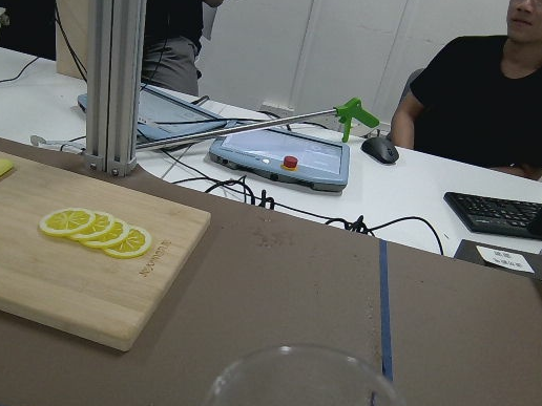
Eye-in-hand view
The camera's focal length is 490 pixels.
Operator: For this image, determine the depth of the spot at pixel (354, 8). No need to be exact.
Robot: 233 cm
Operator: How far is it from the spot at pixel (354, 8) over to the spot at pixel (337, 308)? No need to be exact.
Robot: 209 cm
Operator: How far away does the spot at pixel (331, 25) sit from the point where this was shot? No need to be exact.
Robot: 238 cm
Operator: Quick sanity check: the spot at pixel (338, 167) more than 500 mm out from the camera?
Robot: Yes
